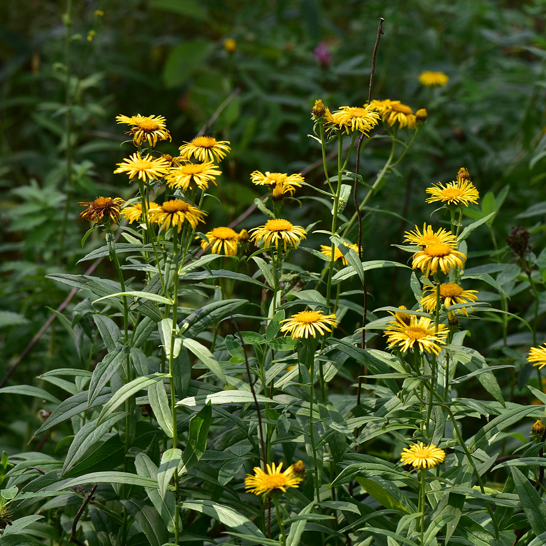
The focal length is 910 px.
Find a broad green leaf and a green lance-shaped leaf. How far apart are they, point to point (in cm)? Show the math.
Broad green leaf: at (109, 480), depth ~ 48.1 cm
Green lance-shaped leaf: at (224, 516), depth ~ 48.3 cm
Difference across the image ~ 6.4 cm
Depth difference = 48.3 - 48.1 = 0.2 cm
Straight-line distance = sqrt(difference across the image**2 + depth difference**2) = sqrt(6.4**2 + 0.2**2) = 6.4 cm
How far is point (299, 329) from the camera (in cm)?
49.0
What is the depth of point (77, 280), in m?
0.522
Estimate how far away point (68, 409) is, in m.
0.526
